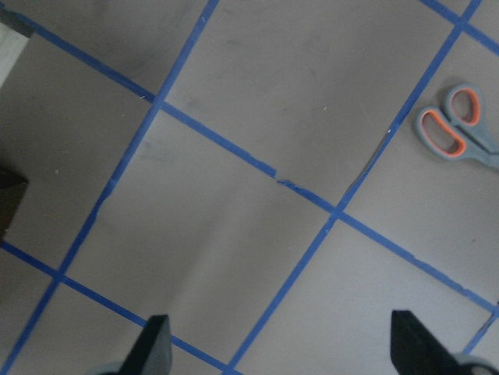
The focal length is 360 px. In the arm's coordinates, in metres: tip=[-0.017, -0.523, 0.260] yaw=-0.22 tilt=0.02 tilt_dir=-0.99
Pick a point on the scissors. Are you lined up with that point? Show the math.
Scissors: pixel (465, 129)
Spot straight below the gripper: (260, 212)
Offset right in the picture ≈ 0.225 m
Offset up in the picture ≈ 0.089 m
Picture right, in the arm's axes = (cos(yaw), sin(yaw)) = (cos(-0.22), sin(-0.22)) = (0.976, -0.218)
Picture up, in the arm's axes = (-sin(yaw), cos(yaw)) = (0.218, 0.976)
Move = offset right · picture right + offset up · picture up = 0.225 · (0.976, -0.218) + 0.089 · (0.218, 0.976) = (0.239, 0.038) m
New position = tip + move = (-0.017, -0.523) + (0.239, 0.038) = (0.222, -0.485) m
Length of the move = √(0.239² + 0.038²) = 0.242 m
Lined up (within 0.02 m)? 0.242 ≥ 0.02, so no
